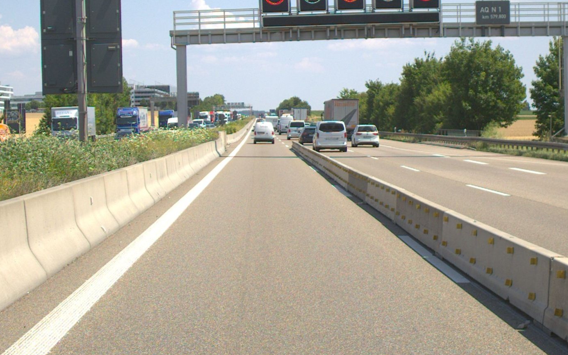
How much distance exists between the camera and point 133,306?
11975mm

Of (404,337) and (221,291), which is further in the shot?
(221,291)

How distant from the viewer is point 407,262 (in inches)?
633

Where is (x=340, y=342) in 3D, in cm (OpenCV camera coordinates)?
(41, 118, 1013)

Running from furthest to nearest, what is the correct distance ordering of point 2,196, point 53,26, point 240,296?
point 53,26 > point 2,196 > point 240,296

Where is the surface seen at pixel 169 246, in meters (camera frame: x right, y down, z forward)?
(-1.48, 0.88, 18.19)

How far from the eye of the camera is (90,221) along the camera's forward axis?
58.0 ft

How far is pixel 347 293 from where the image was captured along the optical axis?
1300 cm

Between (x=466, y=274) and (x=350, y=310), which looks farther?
(x=466, y=274)

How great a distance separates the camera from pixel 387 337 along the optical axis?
10.3 meters

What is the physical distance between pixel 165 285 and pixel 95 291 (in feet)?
2.66

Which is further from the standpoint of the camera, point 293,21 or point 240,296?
point 293,21

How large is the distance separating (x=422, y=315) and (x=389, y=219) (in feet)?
39.8

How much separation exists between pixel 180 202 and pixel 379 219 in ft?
19.4

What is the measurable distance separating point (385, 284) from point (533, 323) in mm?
2958

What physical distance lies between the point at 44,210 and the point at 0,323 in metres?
3.52

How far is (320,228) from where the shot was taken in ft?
71.1

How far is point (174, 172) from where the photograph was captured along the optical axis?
3295 centimetres

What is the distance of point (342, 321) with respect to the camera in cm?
1119

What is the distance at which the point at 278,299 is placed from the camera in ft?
41.2

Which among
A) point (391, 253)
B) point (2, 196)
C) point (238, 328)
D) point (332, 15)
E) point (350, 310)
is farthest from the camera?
point (332, 15)

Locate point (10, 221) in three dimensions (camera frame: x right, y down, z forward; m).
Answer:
(-2.45, 0.39, 12.59)

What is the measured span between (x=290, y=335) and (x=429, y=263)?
5.59 meters
